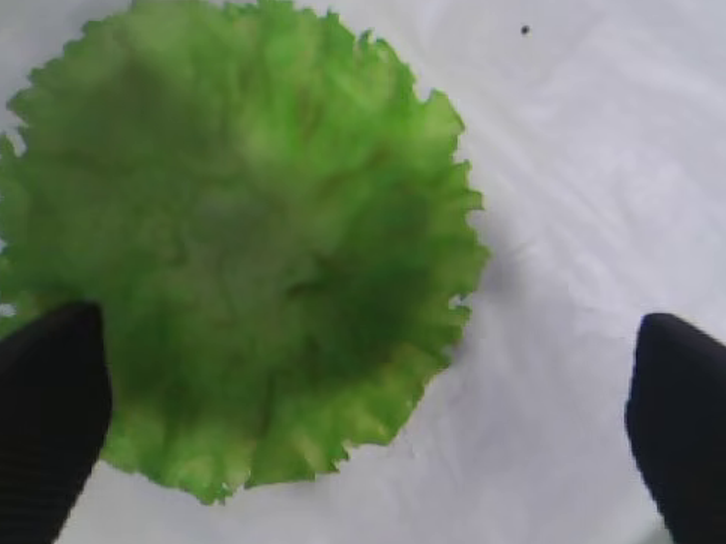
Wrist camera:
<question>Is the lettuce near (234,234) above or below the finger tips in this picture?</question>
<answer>Above.</answer>
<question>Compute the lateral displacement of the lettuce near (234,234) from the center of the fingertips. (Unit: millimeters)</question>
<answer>33 mm to the left.</answer>
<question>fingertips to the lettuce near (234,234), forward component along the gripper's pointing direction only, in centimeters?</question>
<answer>4.9 cm.</answer>
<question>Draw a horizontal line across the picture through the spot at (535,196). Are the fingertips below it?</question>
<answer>Yes.</answer>
